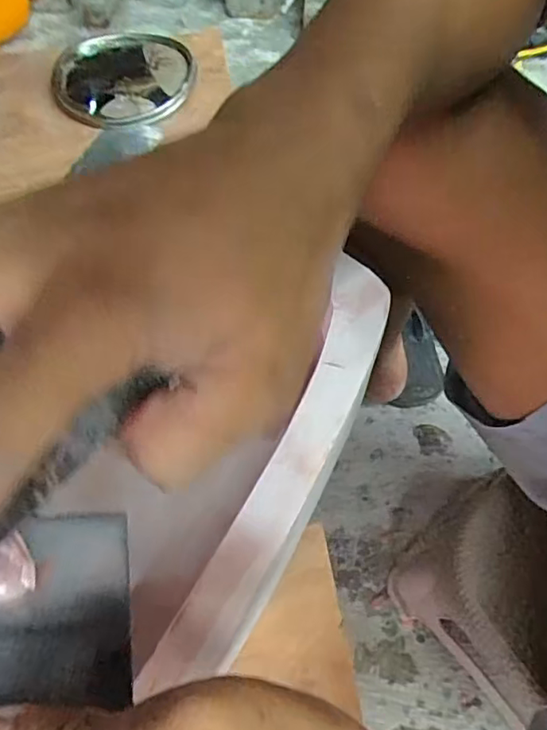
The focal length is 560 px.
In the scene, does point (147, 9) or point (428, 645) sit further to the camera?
point (147, 9)

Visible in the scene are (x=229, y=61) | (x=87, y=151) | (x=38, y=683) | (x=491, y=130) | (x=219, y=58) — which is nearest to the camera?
(x=38, y=683)

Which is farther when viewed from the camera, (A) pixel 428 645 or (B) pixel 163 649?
(A) pixel 428 645

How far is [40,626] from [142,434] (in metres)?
0.061

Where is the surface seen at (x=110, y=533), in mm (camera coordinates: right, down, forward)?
(-53, 55, 183)

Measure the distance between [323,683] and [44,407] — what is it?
0.305 m

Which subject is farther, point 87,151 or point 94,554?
point 87,151

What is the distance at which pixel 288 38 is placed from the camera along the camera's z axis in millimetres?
1215

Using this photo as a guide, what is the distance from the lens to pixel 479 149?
0.303 m

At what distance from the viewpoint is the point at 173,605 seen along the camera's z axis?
24.5 cm

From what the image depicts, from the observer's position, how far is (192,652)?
235 mm

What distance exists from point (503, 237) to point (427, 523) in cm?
41.3

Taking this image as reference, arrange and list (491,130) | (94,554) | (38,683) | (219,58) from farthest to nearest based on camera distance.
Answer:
(219,58) → (491,130) → (94,554) → (38,683)

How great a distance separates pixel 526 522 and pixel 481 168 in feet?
1.047

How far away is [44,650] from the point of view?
148 millimetres

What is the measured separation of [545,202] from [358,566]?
0.453 m

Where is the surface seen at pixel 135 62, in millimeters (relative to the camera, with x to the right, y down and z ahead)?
(-156, -343, 633)

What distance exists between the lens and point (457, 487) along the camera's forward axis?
66.8cm

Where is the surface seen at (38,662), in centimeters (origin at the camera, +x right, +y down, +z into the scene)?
(-6.1, 7.7, 14.6)

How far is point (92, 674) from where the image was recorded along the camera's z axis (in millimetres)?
151

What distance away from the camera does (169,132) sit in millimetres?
602

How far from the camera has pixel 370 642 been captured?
59.2cm

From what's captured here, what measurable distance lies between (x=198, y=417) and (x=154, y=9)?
55.17 inches
